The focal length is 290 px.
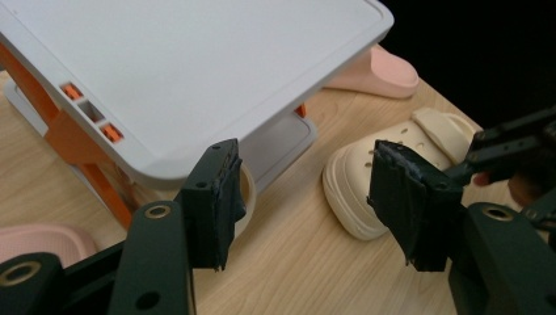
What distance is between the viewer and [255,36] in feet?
0.579

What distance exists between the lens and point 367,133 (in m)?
0.411

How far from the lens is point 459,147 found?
292 mm

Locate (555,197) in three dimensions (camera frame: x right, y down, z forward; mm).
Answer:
(179, 26, 183)

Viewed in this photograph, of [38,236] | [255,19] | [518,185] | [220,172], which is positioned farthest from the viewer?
[518,185]

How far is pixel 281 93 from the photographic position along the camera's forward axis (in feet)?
0.505

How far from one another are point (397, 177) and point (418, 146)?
9.84 inches

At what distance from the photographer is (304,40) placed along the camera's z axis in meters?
0.189

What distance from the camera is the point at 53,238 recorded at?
8.36 inches

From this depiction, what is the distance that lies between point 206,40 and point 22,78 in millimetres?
107

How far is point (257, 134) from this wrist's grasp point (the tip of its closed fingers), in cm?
3.9

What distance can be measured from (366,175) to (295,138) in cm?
10.4

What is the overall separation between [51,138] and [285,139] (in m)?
0.226

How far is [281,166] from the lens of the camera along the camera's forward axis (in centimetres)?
32.6

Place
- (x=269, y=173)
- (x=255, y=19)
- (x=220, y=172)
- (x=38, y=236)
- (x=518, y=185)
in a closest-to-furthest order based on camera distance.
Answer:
(x=220, y=172), (x=255, y=19), (x=38, y=236), (x=518, y=185), (x=269, y=173)

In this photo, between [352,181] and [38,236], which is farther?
[352,181]

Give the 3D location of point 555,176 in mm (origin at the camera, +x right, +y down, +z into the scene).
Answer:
(204, 14, 208)

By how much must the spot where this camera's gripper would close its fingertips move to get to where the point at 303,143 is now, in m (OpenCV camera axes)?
(0.021, -0.019, 0.239)

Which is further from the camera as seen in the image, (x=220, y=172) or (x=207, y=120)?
(x=207, y=120)

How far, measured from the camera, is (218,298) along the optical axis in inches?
9.70

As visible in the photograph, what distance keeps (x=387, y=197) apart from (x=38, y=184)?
29.6 centimetres

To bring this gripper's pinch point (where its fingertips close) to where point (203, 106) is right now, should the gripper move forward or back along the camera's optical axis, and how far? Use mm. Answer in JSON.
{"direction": "forward", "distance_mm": 26}

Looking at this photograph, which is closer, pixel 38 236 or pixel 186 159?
pixel 186 159

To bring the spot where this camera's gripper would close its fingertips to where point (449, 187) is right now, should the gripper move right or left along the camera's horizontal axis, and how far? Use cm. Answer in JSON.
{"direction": "right", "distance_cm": 3.4}

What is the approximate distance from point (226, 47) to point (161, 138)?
0.071 meters

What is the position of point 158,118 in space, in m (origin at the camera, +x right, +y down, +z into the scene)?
(-0.054, -0.017, 0.127)

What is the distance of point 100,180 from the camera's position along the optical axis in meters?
0.199
